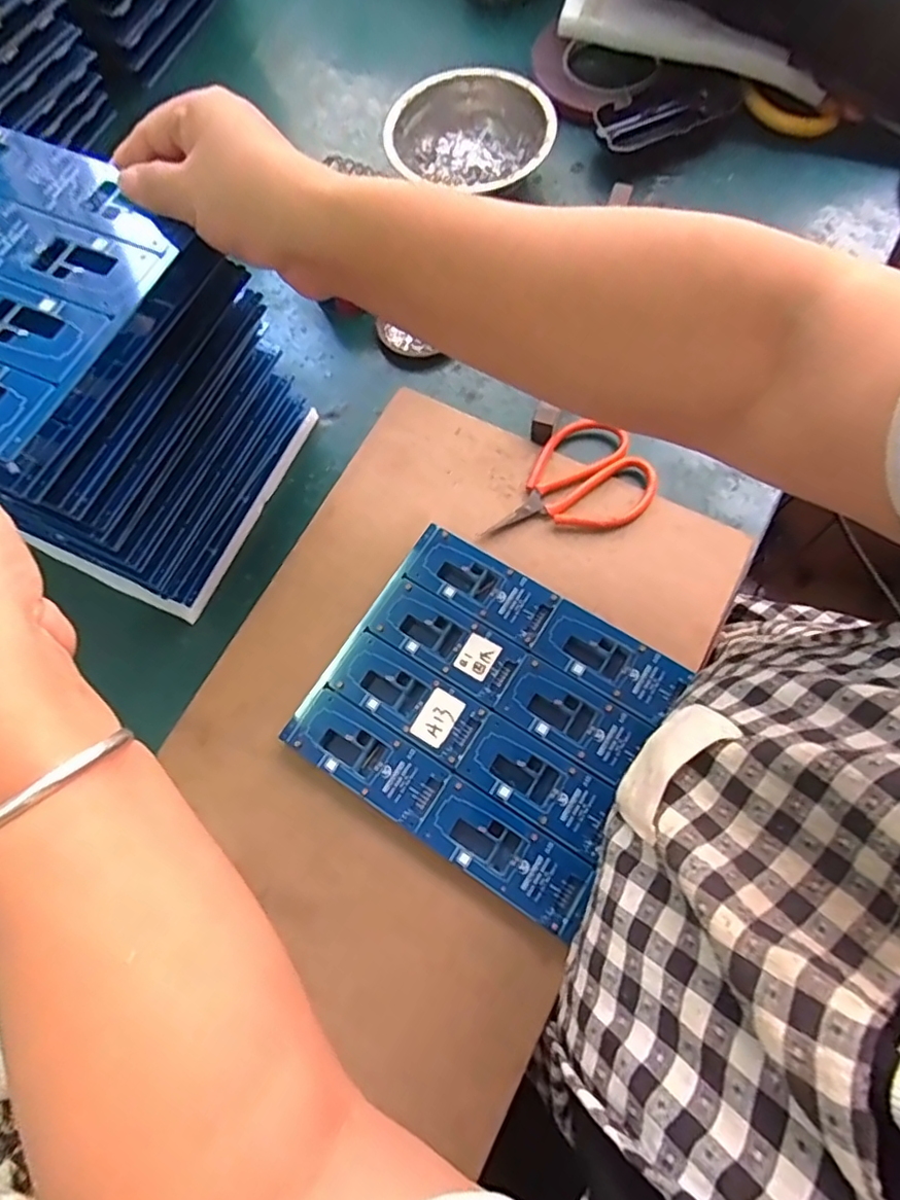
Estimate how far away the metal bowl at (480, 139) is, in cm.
49.9
